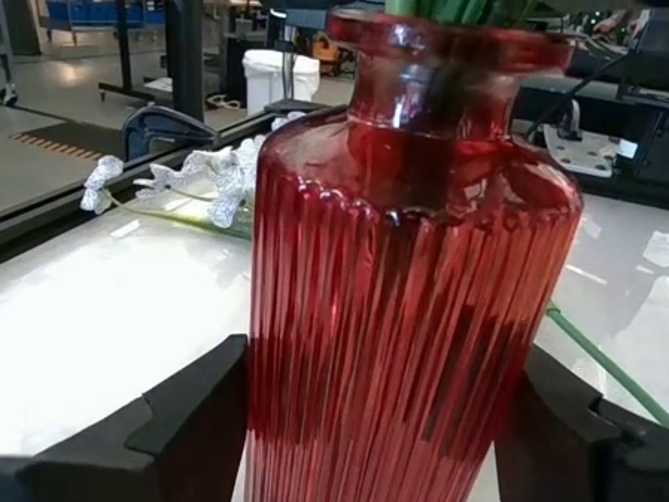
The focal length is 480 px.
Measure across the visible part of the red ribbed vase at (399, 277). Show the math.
Actual span ≈ 5.0 cm
Edges: (252, 271), (555, 284)
Apparent span = √((555 − 252)² + (284 − 271)²) = 303 px
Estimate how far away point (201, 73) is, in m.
2.177
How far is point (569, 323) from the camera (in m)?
0.233
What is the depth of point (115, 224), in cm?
29.4
